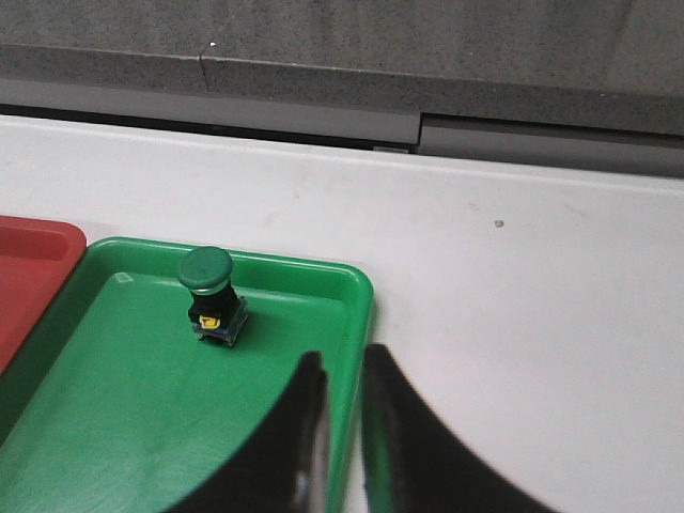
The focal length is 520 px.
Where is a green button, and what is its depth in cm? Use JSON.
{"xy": [212, 298], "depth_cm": 37.2}
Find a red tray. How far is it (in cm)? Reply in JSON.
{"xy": [27, 278], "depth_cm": 46.2}
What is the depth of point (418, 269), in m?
0.461
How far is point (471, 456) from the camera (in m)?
0.081
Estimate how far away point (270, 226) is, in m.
0.502
